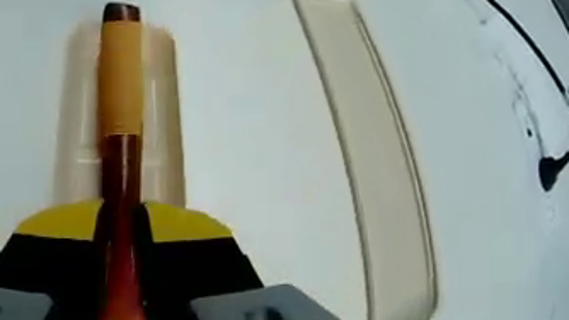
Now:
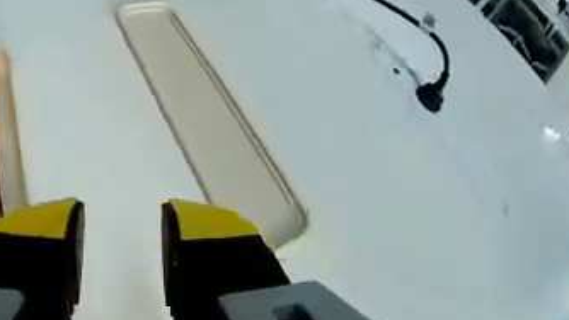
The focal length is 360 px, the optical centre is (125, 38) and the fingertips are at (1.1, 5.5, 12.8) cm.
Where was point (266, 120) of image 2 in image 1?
[432, 169]
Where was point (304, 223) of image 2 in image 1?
[434, 305]
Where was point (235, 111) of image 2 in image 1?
[406, 148]
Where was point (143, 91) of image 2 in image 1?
[319, 99]
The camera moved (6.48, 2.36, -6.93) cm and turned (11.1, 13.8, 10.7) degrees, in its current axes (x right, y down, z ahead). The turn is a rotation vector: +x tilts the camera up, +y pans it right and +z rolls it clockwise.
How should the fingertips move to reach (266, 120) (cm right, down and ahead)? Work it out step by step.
Match in image 1: (432, 169)
Lens distortion: too large to triangulate
Depth ~ 25.4 cm
Right of the camera ~ 10.8 cm
Down from the camera ~ 6.2 cm
Offset = (right, down, depth) - fingertips = (10.8, 6.2, 25.4) - (1.1, 5.5, 12.8) = (9.7, 0.7, 12.6) cm
Between the fingers? no
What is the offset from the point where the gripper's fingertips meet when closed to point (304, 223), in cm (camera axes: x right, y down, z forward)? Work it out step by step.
Match in image 1: (434, 305)
Lens distortion: too large to triangulate
Depth ~ 18.5 cm
Right of the camera ~ 11.3 cm
Down from the camera ~ 11.7 cm
Offset = (right, down, depth) - fingertips = (11.3, 11.7, 18.5) - (1.1, 5.5, 12.8) = (10.2, 6.2, 5.7) cm
Between the fingers? no
